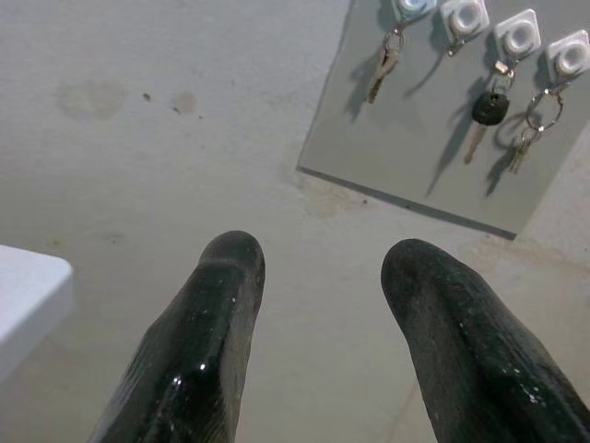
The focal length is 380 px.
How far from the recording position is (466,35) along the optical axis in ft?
1.243

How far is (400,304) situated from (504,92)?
39.8 cm

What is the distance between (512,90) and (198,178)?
0.365 meters

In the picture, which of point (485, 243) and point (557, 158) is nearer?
point (557, 158)

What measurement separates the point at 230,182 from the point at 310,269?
154mm

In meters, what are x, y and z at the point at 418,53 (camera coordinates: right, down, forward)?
(0.127, -0.176, 0.390)

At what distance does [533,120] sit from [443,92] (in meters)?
0.108

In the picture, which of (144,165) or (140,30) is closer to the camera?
(140,30)

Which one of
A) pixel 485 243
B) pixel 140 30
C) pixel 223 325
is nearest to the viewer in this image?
pixel 223 325

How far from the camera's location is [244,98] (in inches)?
16.19

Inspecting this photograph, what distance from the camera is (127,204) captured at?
0.457m

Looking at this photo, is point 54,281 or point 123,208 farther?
point 123,208

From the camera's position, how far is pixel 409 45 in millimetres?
387

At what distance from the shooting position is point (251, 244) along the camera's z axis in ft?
0.319

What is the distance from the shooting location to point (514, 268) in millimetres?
501

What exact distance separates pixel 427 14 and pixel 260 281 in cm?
38.4

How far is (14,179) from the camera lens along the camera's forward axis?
0.441 meters

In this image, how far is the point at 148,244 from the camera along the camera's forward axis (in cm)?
47.9

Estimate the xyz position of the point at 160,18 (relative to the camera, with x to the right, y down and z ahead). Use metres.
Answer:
(-0.141, -0.208, 0.380)

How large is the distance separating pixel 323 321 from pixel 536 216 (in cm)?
31.0

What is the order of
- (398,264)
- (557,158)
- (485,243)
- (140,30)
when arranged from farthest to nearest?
(485,243) → (557,158) → (140,30) → (398,264)

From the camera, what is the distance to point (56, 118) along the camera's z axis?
416 millimetres

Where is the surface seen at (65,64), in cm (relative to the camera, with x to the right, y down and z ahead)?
(-24.8, -16.8, 39.5)
